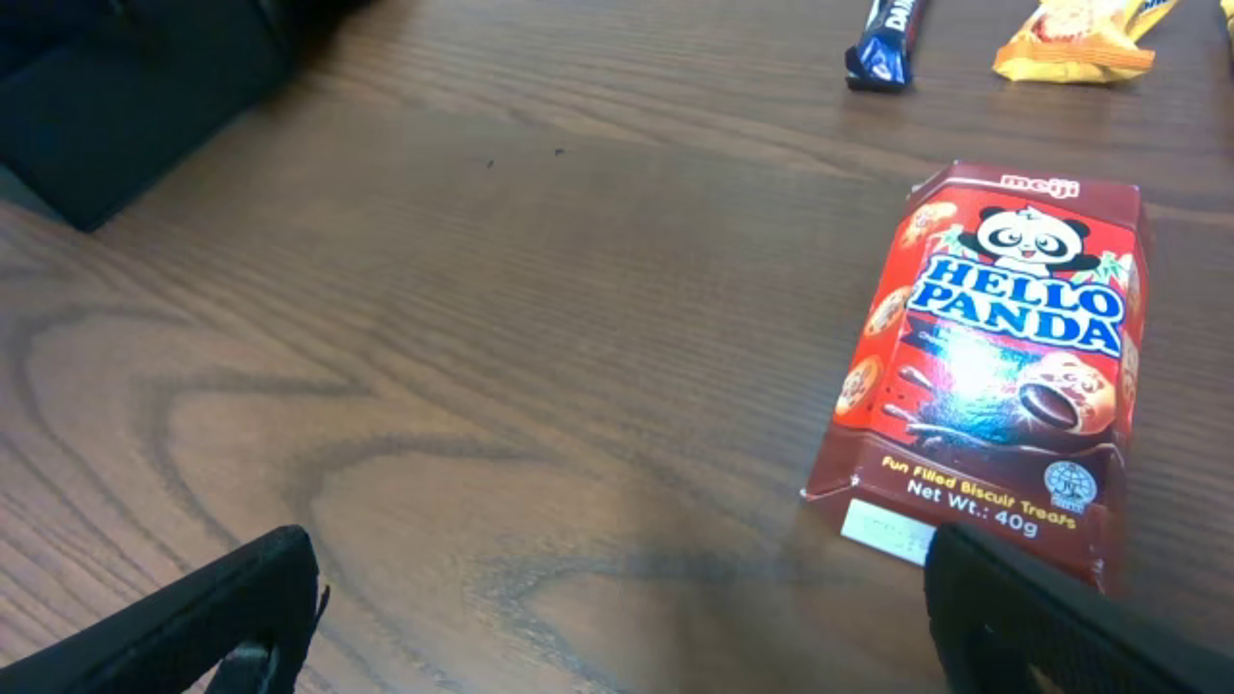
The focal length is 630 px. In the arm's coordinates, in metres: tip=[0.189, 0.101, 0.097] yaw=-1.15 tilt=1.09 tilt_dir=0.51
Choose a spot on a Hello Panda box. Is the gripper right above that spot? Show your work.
Hello Panda box: at (978, 432)
Spot straight below the gripper: (674, 691)
Offset right in the image ≈ 0.089 m
Offset up in the image ≈ 0.053 m
Image right, in the arm's axes = (cos(yaw), sin(yaw)) = (cos(-1.15), sin(-1.15)) = (0.408, -0.913)
Image up, in the arm's axes = (-sin(yaw), cos(yaw)) = (0.913, 0.408)
Move = offset right × image right + offset up × image up = 0.089 × (0.408, -0.913) + 0.053 × (0.913, 0.408) = (0.085, -0.060) m
Target = tip + move = (0.189, 0.101) + (0.085, -0.060) = (0.274, 0.041) m
Distance to move = √(0.085² + (-0.060)²) = 0.104 m
Lined up (within 0.02 m)? 0.104 ≥ 0.02, so no
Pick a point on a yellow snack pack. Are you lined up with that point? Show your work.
Yellow snack pack: at (1073, 45)
Spot straight below the gripper: (674, 691)
Offset right in the image ≈ 0.203 m
Offset up in the image ≈ 0.261 m
Image right, in the arm's axes = (cos(yaw), sin(yaw)) = (cos(-1.15), sin(-1.15)) = (0.408, -0.913)
Image up, in the arm's axes = (-sin(yaw), cos(yaw)) = (0.913, 0.408)
Move = offset right × image right + offset up × image up = 0.203 × (0.408, -0.913) + 0.261 × (0.913, 0.408) = (0.321, -0.079) m
Target = tip + move = (0.189, 0.101) + (0.321, -0.079) = (0.510, 0.022) m
Distance to move = √(0.321² + (-0.079)²) = 0.331 m
Lined up (within 0.02 m)? 0.331 ≥ 0.02, so no
